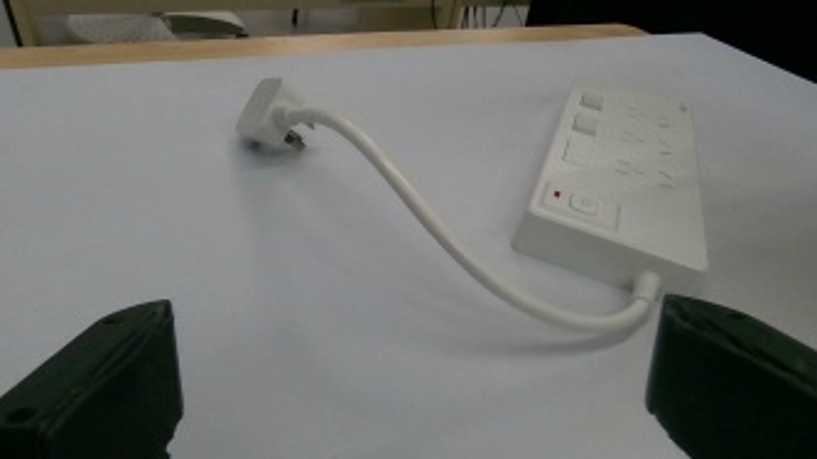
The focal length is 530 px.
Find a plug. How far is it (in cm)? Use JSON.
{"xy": [261, 126], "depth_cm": 28.9}
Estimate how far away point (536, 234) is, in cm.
26.1
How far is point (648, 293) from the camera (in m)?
0.241
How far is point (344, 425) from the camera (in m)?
0.187
